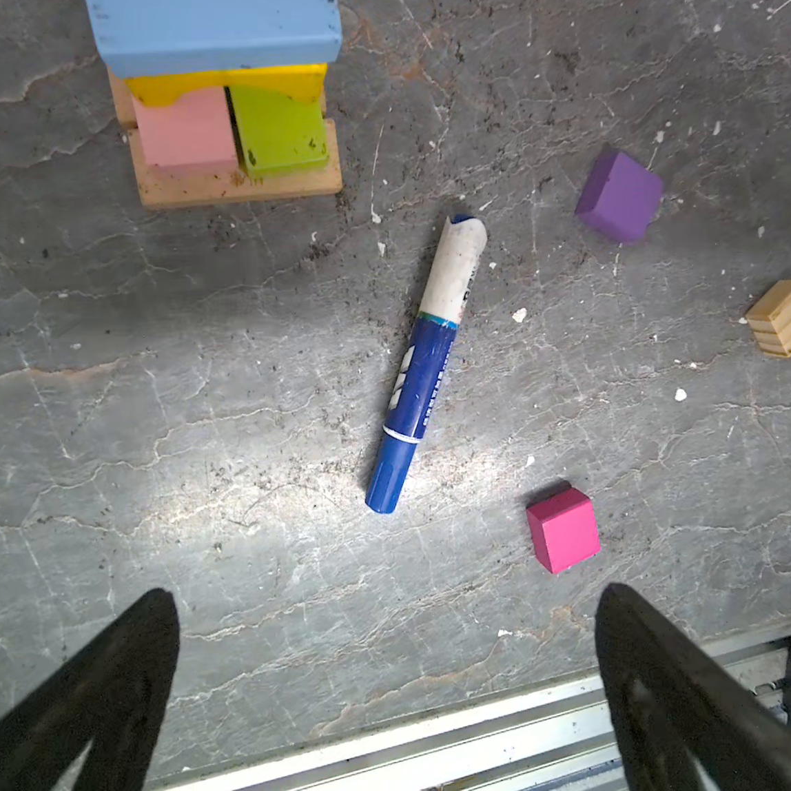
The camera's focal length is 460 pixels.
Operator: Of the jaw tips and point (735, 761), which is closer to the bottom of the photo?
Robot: point (735, 761)
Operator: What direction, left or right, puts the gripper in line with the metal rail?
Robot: right
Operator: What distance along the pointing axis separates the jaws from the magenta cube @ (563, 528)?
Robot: 11.1 cm
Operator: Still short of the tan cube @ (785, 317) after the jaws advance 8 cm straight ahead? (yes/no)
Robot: yes
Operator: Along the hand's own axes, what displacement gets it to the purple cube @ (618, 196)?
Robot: right by 11.1 cm / up by 5.3 cm / forward by 16.4 cm
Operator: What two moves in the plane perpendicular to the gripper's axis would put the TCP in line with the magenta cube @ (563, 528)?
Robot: right by 9.1 cm / down by 9.1 cm
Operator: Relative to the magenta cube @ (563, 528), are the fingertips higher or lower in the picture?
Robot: lower
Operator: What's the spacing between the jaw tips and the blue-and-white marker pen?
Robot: 11.8 cm
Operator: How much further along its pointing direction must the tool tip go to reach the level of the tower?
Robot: 11.9 cm
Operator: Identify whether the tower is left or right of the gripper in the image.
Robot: left
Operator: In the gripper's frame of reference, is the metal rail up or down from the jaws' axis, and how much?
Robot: down by 20.0 cm
